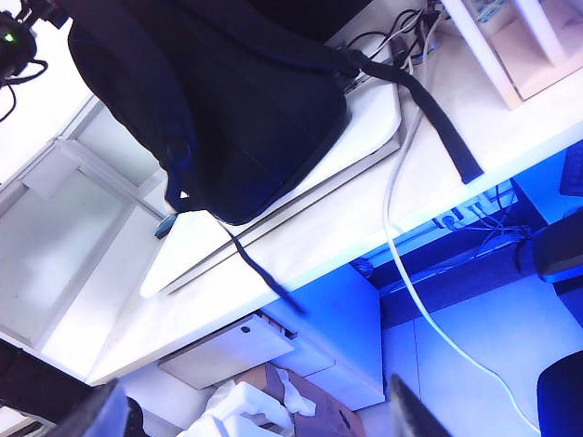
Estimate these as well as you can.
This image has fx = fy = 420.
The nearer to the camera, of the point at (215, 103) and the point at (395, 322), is the point at (215, 103).
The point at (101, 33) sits 0.577 metres from the camera.
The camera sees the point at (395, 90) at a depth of 0.737 metres.
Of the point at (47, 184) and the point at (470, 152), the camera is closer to the point at (470, 152).
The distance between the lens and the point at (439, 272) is 1.439 metres.
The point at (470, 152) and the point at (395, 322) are 1.001 metres apart.
